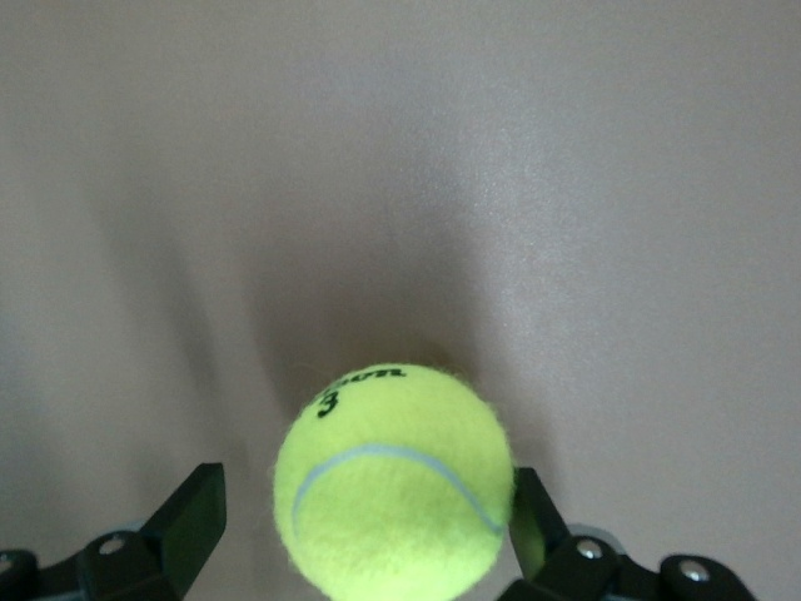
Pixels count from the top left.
the fuzzy round tennis ball at 394,480 from gripper fingertips = 5 cm
